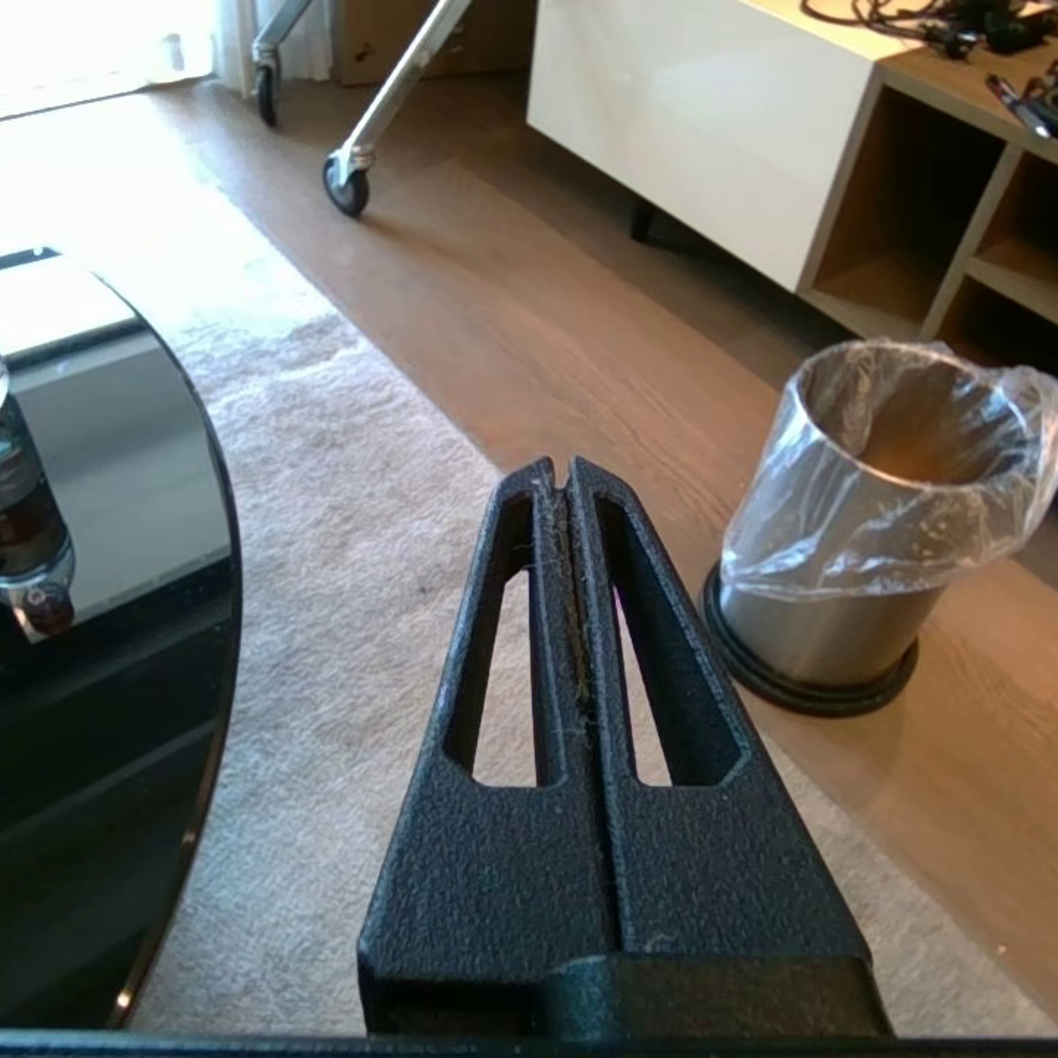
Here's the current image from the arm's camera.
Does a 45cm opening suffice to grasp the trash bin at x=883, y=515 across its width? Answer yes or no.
Yes
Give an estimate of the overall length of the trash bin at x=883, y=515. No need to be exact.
Roughly 37cm
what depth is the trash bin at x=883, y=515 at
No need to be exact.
Roughly 76cm
